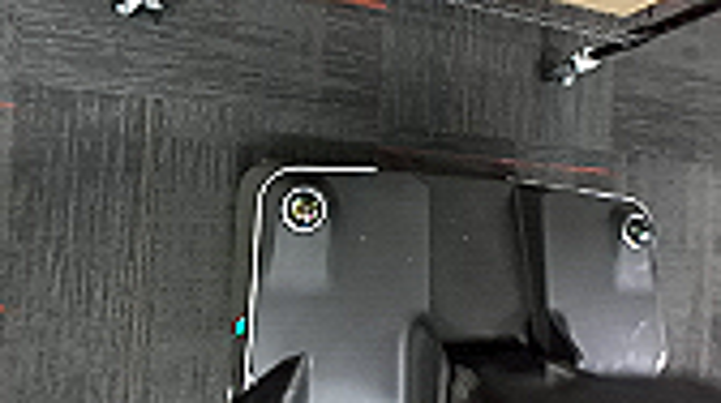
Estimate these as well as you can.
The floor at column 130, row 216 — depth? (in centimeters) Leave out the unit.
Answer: 66.0
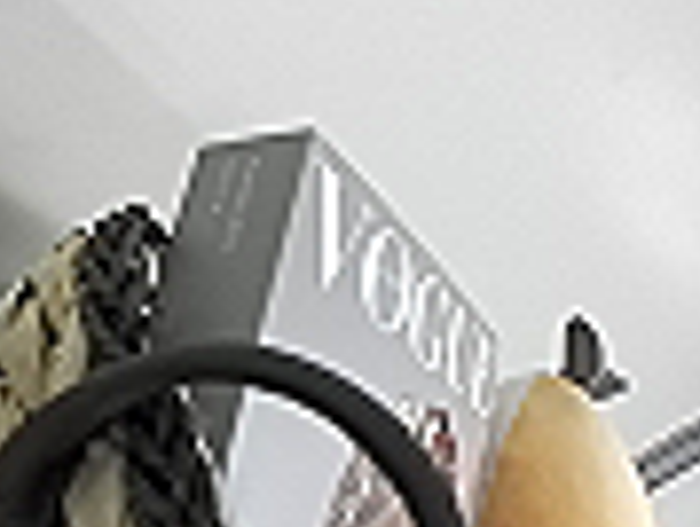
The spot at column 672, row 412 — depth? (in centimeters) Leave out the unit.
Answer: 141.3
